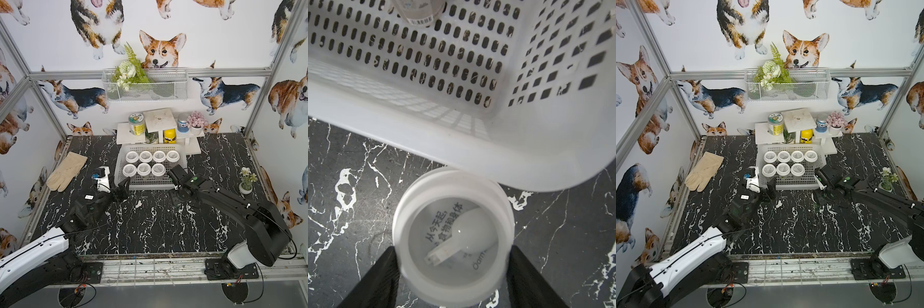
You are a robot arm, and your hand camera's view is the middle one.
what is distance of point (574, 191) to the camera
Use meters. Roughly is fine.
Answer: Roughly 0.18 m.
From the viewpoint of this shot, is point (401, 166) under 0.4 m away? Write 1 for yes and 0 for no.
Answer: 1
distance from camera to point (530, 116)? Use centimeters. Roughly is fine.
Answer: Roughly 12 cm.
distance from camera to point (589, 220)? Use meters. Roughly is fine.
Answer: Roughly 0.18 m.
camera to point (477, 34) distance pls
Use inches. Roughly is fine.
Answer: Roughly 7 in.
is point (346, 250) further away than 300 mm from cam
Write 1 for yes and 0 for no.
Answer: 0
